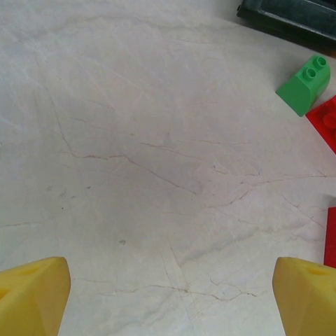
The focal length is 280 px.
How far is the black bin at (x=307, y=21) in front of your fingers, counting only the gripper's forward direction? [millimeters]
182 millimeters along the approach axis.
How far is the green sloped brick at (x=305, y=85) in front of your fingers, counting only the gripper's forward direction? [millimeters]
152 millimeters along the approach axis.
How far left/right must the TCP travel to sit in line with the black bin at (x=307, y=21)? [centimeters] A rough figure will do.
Just about 11 centimeters to the right.
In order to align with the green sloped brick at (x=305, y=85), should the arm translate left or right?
Right, as far as I can tell.
